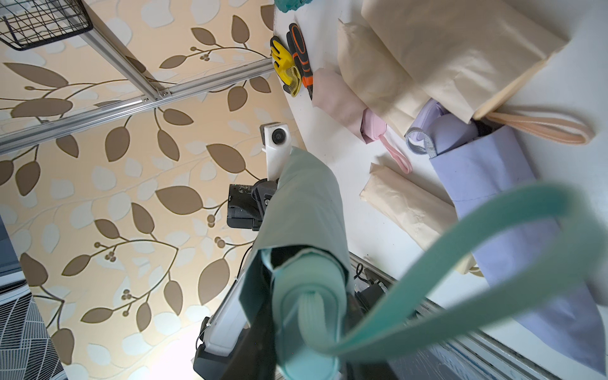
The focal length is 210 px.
how far is point 182,135 from point 370,78 in real life
Use mm. No need to be exact. Reply in plain English.
=> From point 370,78 to point 182,135 it is 764 mm.
From this vantage point, how far off is point 185,253? Use mm. No need to be exact. Reply in plain English.
=> The distance from the camera to point 185,253 is 771 mm.
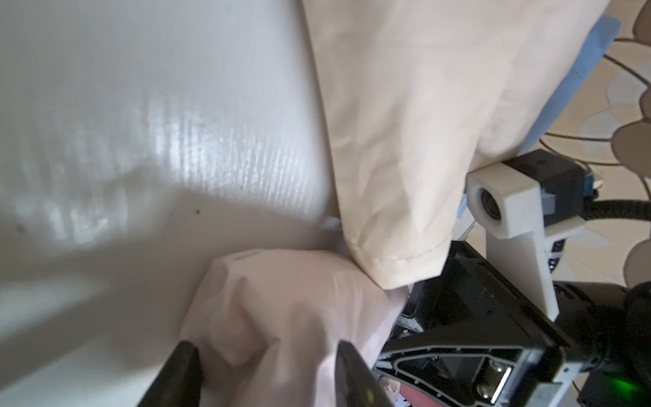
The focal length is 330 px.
how far is point 131,323 from point 236,186 in real life
Use mm. No need to be exact. Reply in plain English.
=> From point 236,186 to point 131,323 it is 47 mm.
From this vantage point, how far off is point 131,323? Use mm. No need to be exact. Reply in plain English.
=> The distance from the camera to point 131,323 is 88 mm.
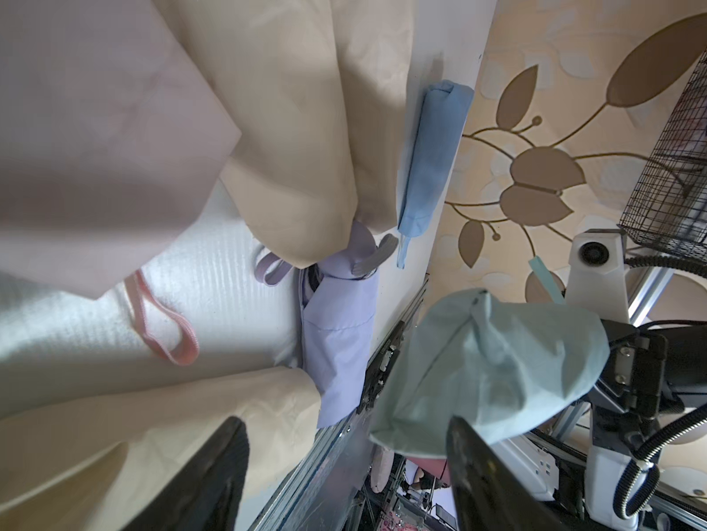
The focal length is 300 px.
how far is point 130,225 from point 271,415 in real life
Use mm. No need to be exact. Reply in plain English.
=> From point 271,415 to point 130,225 it is 117 mm.
From this vantage point, how far off is point 271,415? Use mm. No need to be exact. Reply in plain English.
=> The distance from the camera to point 271,415 is 153 mm.
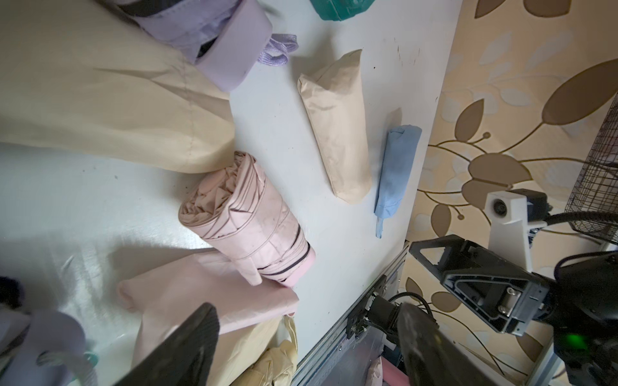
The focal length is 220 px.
how far is point 517,135 from point 68,143 in real life
Use mm. No need to be exact. Reply in plain English.
=> From point 68,143 to point 517,135 it is 793 mm.
From this vantage point, how far off is point 301,33? Use mm. No need to be exact. Reply in plain English.
=> The distance from the camera to point 301,33 is 198 mm.
